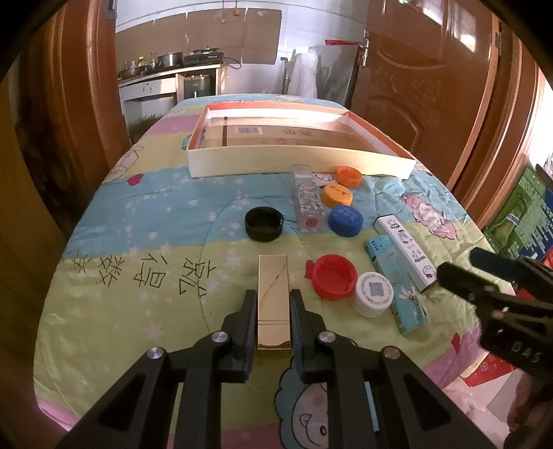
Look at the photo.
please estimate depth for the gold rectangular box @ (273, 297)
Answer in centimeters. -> 11.3 cm.
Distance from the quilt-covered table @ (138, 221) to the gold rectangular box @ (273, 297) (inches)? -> Somewhere around 5.4 in.
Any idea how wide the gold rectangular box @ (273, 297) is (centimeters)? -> Approximately 1.7 cm.
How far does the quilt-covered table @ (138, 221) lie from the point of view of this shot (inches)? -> Looks like 6.3 in.
